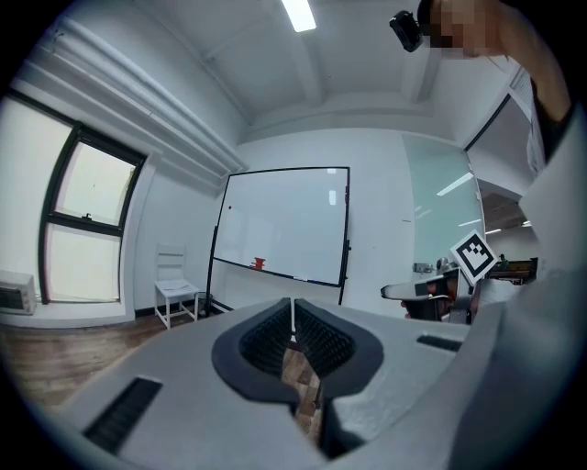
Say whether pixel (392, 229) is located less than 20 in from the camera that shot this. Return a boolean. False
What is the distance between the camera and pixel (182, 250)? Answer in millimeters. Around 1465 mm
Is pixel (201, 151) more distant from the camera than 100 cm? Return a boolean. True
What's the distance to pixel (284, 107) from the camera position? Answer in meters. Around 1.990 m
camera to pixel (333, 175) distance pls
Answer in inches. Around 41.8 in
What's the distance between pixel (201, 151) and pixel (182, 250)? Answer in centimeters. Around 125.7 cm
